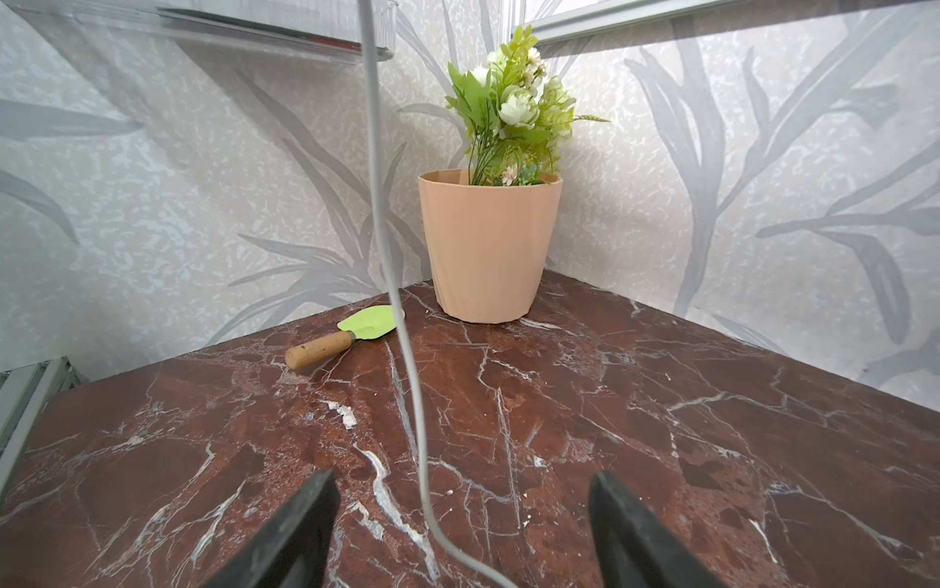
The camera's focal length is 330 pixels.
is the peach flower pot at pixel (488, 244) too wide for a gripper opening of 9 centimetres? yep
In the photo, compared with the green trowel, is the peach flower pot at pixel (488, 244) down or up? up
